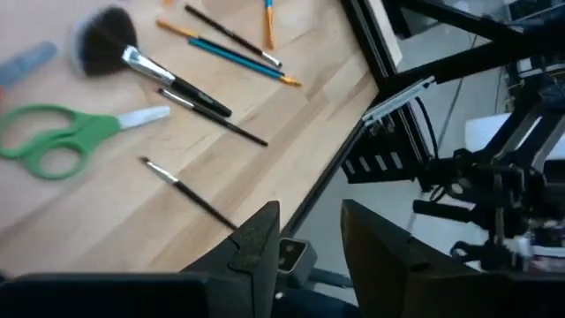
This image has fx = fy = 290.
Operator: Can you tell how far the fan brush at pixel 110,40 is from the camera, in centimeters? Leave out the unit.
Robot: 24.4
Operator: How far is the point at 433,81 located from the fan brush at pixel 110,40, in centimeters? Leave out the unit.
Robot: 51.0
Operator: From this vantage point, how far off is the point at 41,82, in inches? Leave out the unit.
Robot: 8.2
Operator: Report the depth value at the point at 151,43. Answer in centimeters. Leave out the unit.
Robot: 27.1
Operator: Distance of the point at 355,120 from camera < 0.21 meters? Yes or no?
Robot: No
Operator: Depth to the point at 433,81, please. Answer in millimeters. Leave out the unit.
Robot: 523
